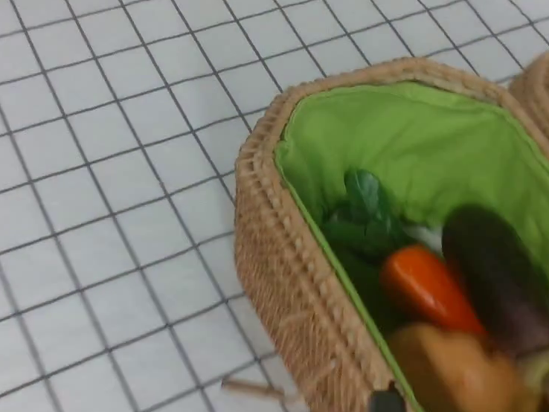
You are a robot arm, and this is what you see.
A tool is carried from the orange carrot straight over to the eggplant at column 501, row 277. Does it head right or left in the picture? -> right
Suppose someone rolled the orange carrot directly at the eggplant. Would it head toward the right or left of the photo? -> right
